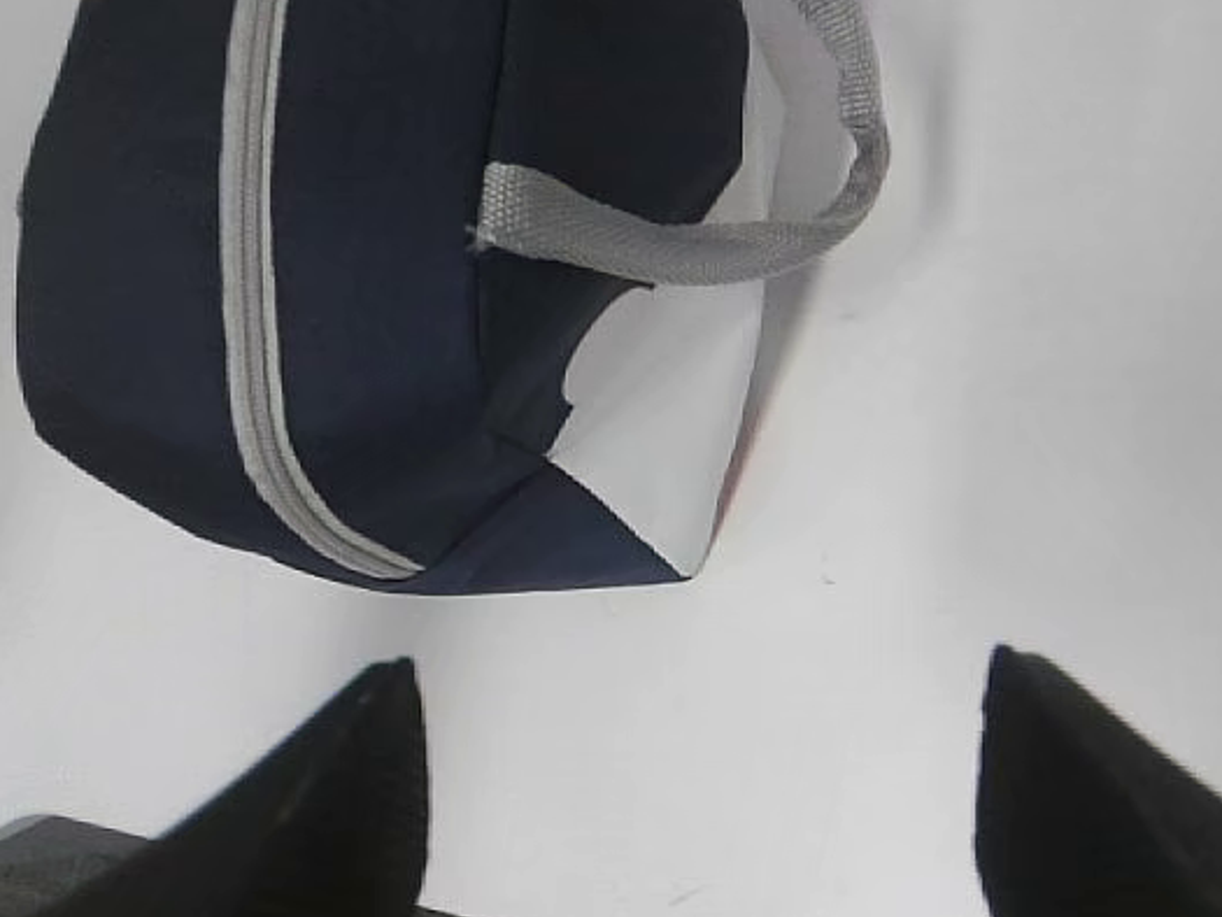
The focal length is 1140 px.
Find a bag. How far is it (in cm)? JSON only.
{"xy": [345, 222], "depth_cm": 25.7}
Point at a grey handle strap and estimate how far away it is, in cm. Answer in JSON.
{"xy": [536, 217], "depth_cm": 25.8}
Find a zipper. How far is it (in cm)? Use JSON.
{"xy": [252, 82], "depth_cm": 25.9}
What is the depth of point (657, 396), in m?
0.369
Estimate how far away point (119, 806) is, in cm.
49.1
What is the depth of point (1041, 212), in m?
0.402
